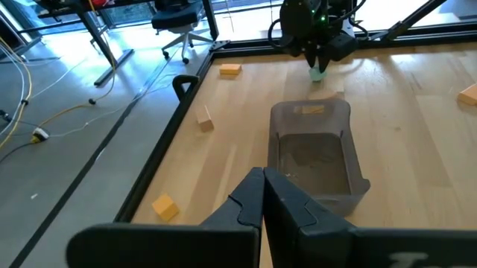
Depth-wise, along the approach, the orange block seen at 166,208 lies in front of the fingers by 25.2 centimetres.
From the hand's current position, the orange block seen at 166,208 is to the left.
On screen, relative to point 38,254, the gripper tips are higher.
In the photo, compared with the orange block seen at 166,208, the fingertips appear higher.
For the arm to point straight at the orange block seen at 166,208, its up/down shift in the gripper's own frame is 20.4 centimetres down.
